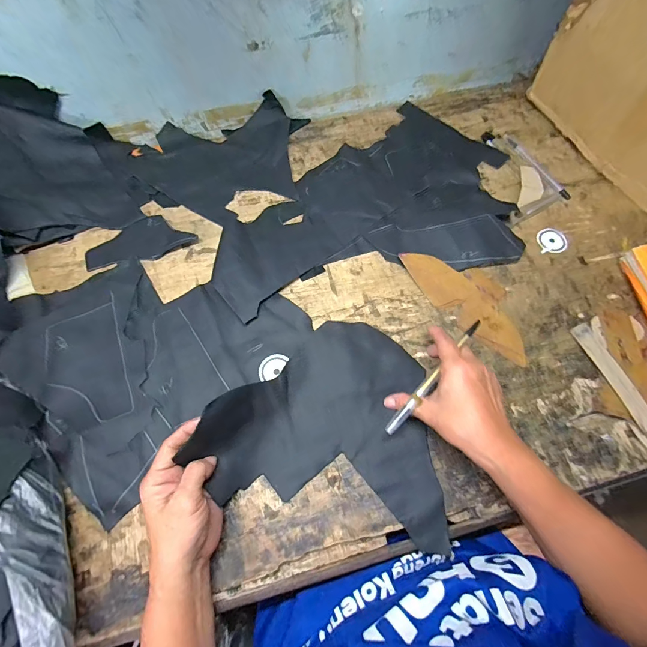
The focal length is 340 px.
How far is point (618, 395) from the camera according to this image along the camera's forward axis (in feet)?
1.221

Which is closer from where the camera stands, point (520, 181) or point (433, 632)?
point (433, 632)

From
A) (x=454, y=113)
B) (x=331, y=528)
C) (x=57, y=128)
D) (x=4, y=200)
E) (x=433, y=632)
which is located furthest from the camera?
(x=454, y=113)

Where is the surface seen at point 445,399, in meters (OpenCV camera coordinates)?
(0.112, 0.070, 0.311)

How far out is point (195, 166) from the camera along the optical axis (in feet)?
1.704

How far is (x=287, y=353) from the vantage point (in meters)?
0.393

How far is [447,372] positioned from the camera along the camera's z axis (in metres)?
0.316

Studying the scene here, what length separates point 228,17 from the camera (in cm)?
43.9

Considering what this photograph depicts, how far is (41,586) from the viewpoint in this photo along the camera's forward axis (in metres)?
0.267

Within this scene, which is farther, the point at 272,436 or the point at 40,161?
the point at 40,161

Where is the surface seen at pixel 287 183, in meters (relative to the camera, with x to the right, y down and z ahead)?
(-0.054, -0.211, 0.509)

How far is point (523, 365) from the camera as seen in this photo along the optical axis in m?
0.391

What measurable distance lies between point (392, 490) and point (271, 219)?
373mm

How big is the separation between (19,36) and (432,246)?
0.566 meters

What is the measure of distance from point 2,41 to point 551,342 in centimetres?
75.0

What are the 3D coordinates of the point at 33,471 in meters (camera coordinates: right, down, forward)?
(-0.268, 0.137, 0.311)

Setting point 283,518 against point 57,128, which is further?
point 57,128

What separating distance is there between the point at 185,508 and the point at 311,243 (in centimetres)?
33.3

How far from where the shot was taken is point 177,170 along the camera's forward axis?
1.698 ft

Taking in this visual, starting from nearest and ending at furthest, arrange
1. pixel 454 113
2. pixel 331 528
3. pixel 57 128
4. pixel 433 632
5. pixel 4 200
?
1. pixel 433 632
2. pixel 331 528
3. pixel 4 200
4. pixel 57 128
5. pixel 454 113

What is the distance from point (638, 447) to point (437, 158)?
448 millimetres

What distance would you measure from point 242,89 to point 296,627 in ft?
2.260

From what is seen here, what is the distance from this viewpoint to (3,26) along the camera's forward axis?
39.1 centimetres
